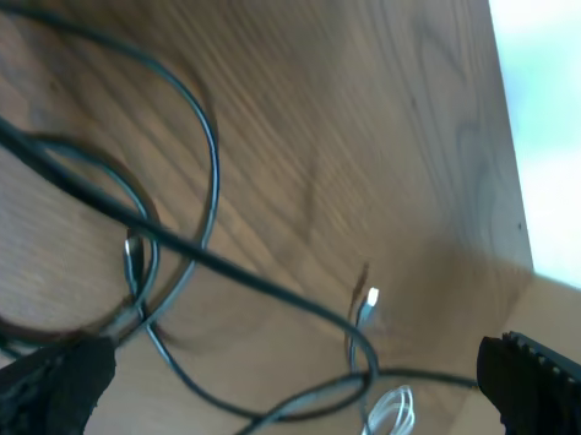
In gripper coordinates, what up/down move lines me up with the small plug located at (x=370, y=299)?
184 mm down
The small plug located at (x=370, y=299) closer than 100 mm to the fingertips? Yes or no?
no
